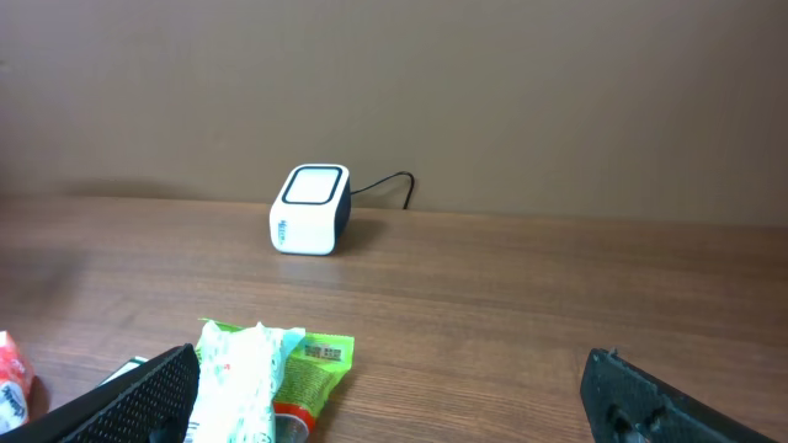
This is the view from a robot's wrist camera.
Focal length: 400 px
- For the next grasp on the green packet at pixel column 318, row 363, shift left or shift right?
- left
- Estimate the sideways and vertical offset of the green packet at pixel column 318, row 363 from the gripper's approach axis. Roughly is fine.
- Shift 6 centimeters to the left and 17 centimeters down.
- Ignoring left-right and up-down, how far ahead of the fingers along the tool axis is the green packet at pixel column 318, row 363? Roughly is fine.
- I'd say 17 centimeters.
